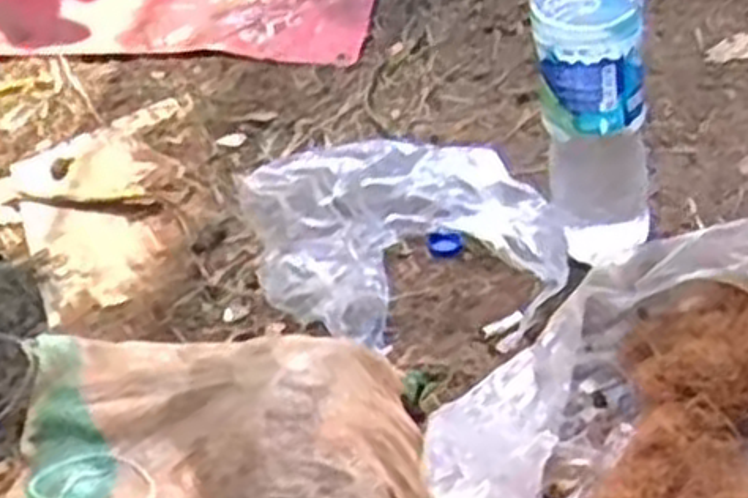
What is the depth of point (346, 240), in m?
0.88
